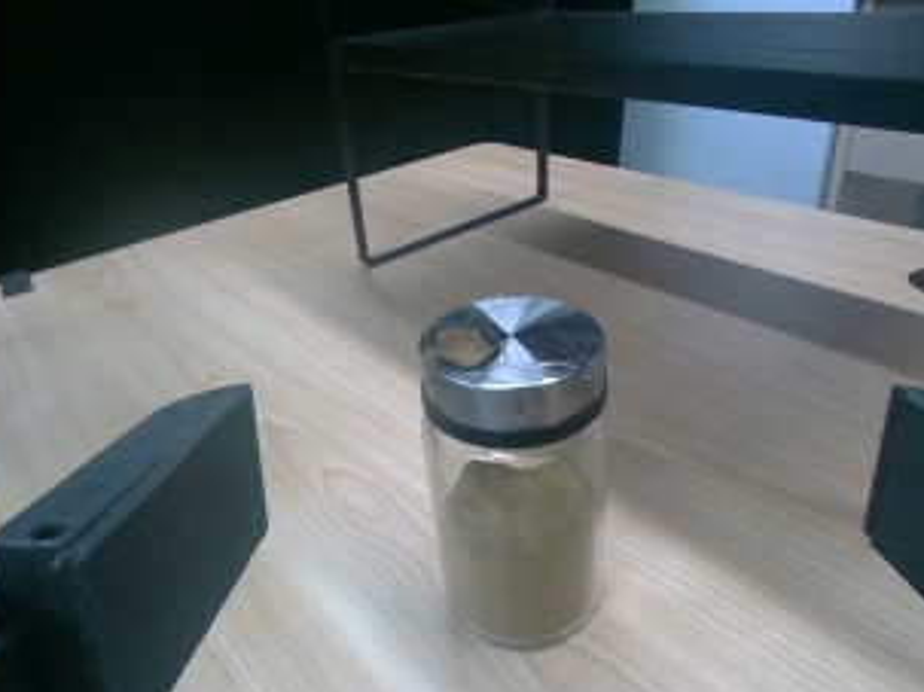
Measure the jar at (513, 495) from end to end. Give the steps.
Physical size ≈ 14.5 cm
Edge pixels: (513, 297), (513, 644)
Apparent size = 644 - 297 = 347 px
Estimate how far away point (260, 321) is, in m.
0.557
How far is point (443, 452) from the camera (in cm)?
24.2
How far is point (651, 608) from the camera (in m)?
0.293
